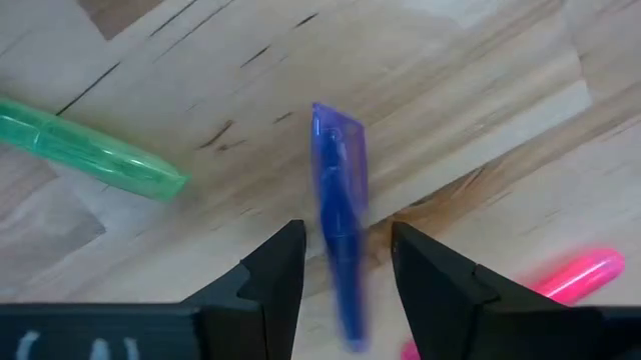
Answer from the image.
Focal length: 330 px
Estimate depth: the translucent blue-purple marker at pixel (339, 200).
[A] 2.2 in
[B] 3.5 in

B

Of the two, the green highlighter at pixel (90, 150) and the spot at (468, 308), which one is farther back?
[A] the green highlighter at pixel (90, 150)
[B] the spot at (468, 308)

A

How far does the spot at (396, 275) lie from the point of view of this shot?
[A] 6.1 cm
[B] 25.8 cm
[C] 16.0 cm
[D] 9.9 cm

D

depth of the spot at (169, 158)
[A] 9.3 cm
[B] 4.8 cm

A

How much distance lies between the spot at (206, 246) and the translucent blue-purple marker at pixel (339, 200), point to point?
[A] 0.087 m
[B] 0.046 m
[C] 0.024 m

B

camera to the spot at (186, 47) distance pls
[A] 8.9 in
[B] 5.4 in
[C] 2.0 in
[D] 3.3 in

D

